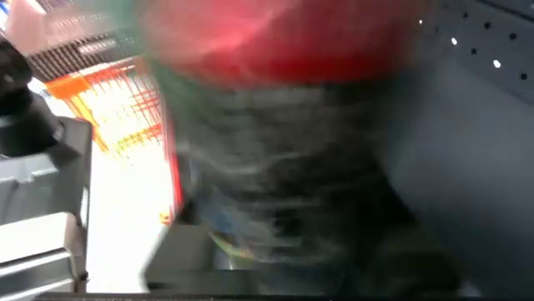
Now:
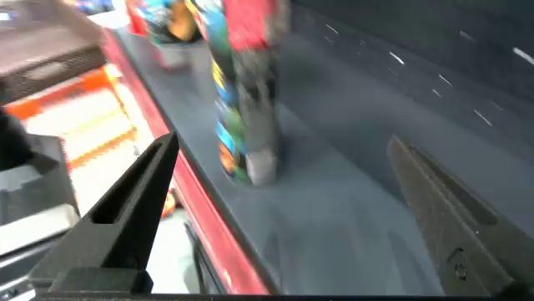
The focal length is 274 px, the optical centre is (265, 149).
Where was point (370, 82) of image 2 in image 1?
[524, 124]
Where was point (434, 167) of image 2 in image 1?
on the gripper
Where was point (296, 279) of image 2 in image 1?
out of view
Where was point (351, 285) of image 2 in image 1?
out of view
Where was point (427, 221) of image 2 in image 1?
on the gripper
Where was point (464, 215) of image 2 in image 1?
on the gripper
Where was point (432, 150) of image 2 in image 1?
out of view
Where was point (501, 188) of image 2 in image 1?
out of view
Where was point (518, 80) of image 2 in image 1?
out of view
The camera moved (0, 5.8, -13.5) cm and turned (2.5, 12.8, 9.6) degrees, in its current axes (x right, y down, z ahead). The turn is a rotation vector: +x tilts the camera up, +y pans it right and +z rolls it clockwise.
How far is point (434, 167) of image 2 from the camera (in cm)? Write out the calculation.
In image 1: it moves with the camera, so can't triangulate
Depth ~ 9.7 cm
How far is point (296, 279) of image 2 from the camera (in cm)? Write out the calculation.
In image 1: out of view, so can't triangulate
Depth ~ 22.7 cm
